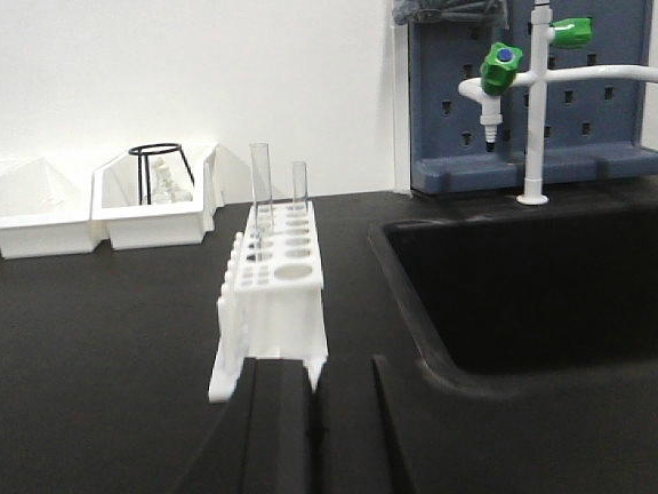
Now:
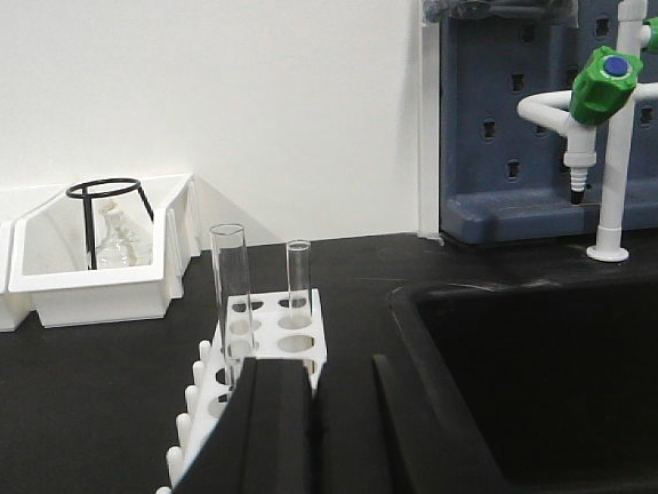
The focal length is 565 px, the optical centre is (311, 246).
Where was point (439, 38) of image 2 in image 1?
[407, 36]
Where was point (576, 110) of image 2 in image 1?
[484, 85]
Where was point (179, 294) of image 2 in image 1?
[212, 228]
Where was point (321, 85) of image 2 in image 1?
[317, 73]
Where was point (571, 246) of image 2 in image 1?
[507, 196]
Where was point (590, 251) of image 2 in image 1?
[519, 198]
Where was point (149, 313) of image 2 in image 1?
[190, 240]
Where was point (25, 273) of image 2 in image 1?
[103, 207]
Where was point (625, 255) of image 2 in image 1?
[545, 200]
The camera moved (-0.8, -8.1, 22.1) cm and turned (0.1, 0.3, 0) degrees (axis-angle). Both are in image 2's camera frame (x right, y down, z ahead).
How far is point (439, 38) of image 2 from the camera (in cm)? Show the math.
Match in image 1: (407, 36)
Lens distortion: small
Without the rotation = (407, 36) rotated by (-0.1, -0.3, 0) degrees = (404, 37)
Parallax in x = 404 − 439 = -35 px
Pixels from centre = 404 − 311 = 93 px
Depth = (focal length × move right − pixels from centre × move ahead) / parallax = (565 × (-0.8) − 93 × 22.1) / (-35) = (-452 − 2055.3) / (-35) = -2507.3 / (-35) = 71.6 cm
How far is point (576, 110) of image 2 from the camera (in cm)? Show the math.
Match in image 1: (484, 85)
Lens distortion: small
Without the rotation = (484, 85) rotated by (-0.1, -0.3, 0) degrees = (481, 86)
Parallax in x = 481 − 576 = -95 px
Pixels from centre = 481 − 311 = 170 px
Depth = (focal length × move right − pixels from centre × move ahead) / parallax = (565 × (-0.8) − 170 × 22.1) / (-95) = (-452 − 3757) / (-95) = -4209 / (-95) = 44.3 cm
